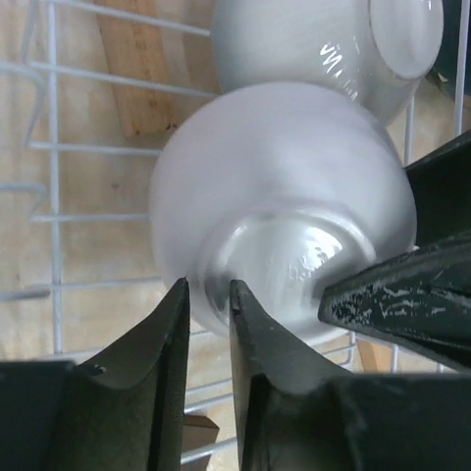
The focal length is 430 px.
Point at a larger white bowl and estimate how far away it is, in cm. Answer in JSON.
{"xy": [357, 46], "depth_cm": 17.6}
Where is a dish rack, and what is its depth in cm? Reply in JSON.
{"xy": [39, 73], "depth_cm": 19.2}
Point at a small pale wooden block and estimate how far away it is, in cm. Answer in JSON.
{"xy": [134, 54], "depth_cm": 20.0}
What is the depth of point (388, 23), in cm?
17.6
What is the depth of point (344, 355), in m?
0.313
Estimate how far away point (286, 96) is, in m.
0.149
